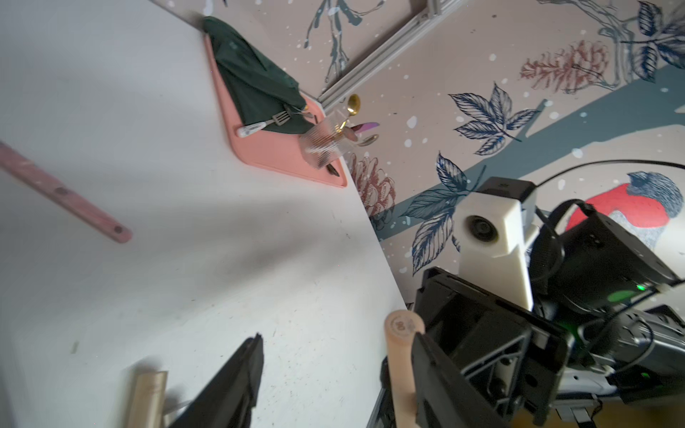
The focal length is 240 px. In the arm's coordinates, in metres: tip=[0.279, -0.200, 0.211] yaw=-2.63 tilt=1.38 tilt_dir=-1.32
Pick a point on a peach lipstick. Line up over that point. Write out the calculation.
Peach lipstick: pixel (402, 344)
Going straight down, the gripper lands at: (131, 400)
Offset right in the picture: about 0.030 m
Offset up in the picture: about 0.005 m
Picture right, in the arm's axes = (cos(yaw), sin(yaw)) = (cos(-2.63), sin(-2.63)) = (-0.872, -0.490)
Picture up, in the arm's axes = (-sin(yaw), cos(yaw)) = (0.490, -0.872)
Move = offset right * picture right + offset up * picture up = 0.030 * (-0.872, -0.490) + 0.005 * (0.490, -0.872) = (-0.024, -0.019) m
New position = tip + move = (0.279, -0.200) + (-0.024, -0.019) = (0.255, -0.219) m
Length of the move = sqrt((-0.024)^2 + (-0.019)^2) = 0.031 m
Lined up before the move (within 0.02 m)? 0.031 >= 0.02, so no
